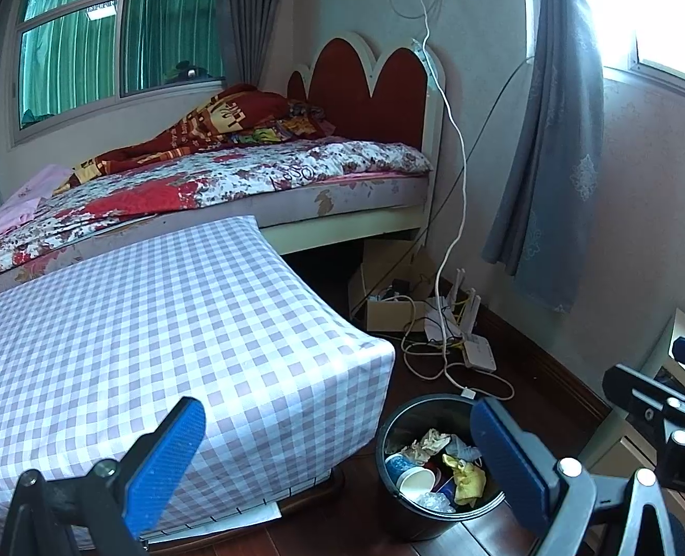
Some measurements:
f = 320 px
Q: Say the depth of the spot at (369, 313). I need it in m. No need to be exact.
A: It's about 0.99 m away.
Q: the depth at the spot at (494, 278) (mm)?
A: It's 993 mm away.
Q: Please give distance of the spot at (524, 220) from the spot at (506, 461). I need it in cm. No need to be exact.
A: Just about 77 cm.
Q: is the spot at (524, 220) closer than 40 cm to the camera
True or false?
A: false
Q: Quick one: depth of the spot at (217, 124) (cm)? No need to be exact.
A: Looks like 135 cm.
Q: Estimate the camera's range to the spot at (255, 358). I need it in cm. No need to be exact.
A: Depth: 32 cm.
